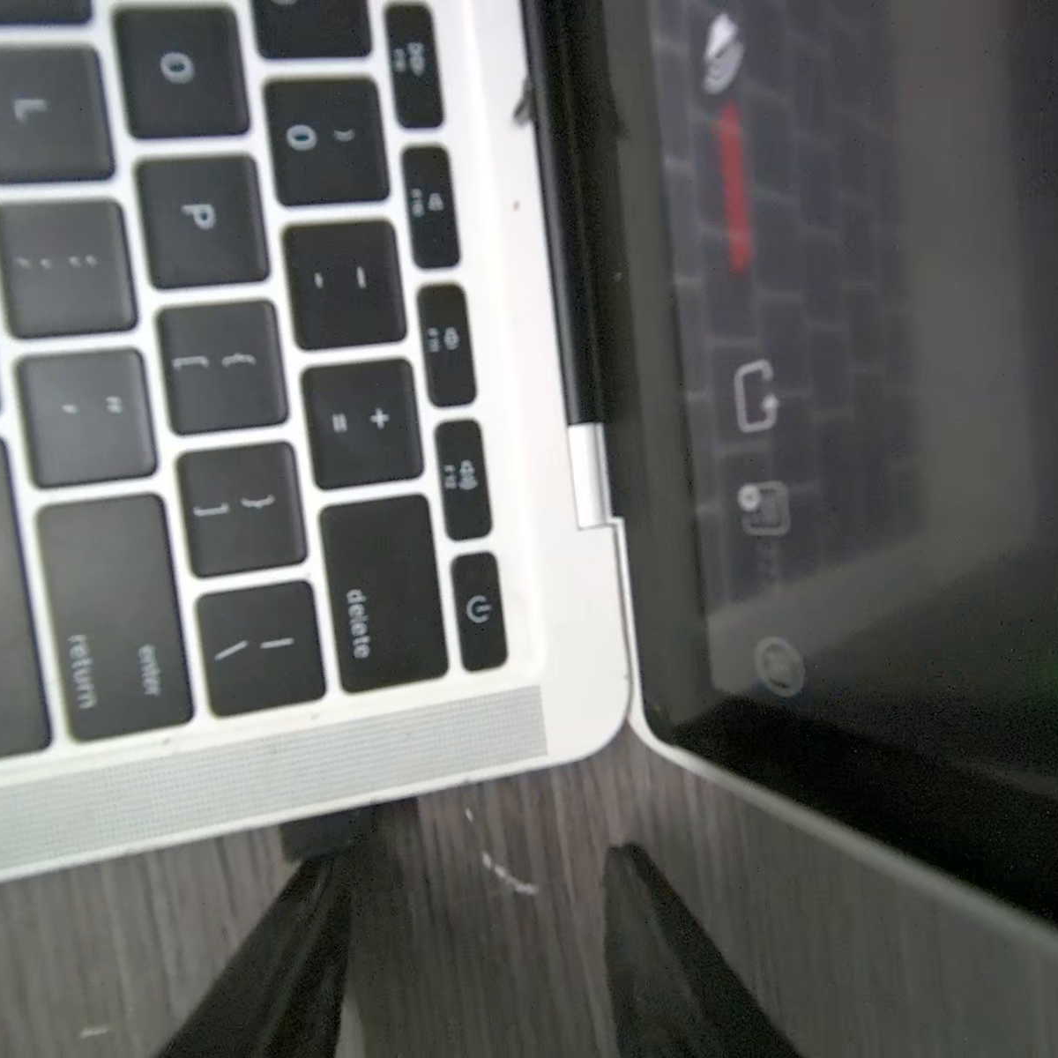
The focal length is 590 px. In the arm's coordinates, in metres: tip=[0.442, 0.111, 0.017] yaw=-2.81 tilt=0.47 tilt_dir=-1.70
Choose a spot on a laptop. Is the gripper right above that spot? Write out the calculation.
Laptop: at (146, 795)
Where the gripper would land: (484, 856)
Offset right in the image ~ -0.051 m
Offset up in the image ~ 0.015 m
Image right, in the arm's axes = (cos(yaw), sin(yaw)) = (cos(-2.81), sin(-2.81)) = (-0.946, -0.326)
Image up, in the arm's axes = (-sin(yaw), cos(yaw)) = (0.326, -0.946)
Move = offset right * image right + offset up * image up = -0.051 * (-0.946, -0.326) + 0.015 * (0.326, -0.946) = (0.053, 0.002) m
Goal = tip + move = (0.442, 0.111) + (0.053, 0.002) = (0.495, 0.113) m
Length of the move = sqrt(0.053**2 + 0.002**2) = 0.053 m
Lined up (within 0.02 m)? 0.053 >= 0.02, so no
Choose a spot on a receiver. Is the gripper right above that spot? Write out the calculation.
Receiver: at (325, 830)
Where the gripper would land: (484, 856)
Offset right in the image ~ -0.026 m
Offset up in the image ~ 0.008 m
Image right, in the arm's axes = (cos(yaw), sin(yaw)) = (cos(-2.81), sin(-2.81)) = (-0.946, -0.326)
Image up, in the arm's axes = (-sin(yaw), cos(yaw)) = (0.326, -0.946)
Move = offset right * image right + offset up * image up = -0.026 * (-0.946, -0.326) + 0.008 * (0.326, -0.946) = (0.027, 0.001) m
Goal = tip + move = (0.442, 0.111) + (0.027, 0.001) = (0.469, 0.112) m
Length of the move = sqrt(0.027**2 + 0.001**2) = 0.027 m
Lined up (within 0.02 m)? 0.027 >= 0.02, so no
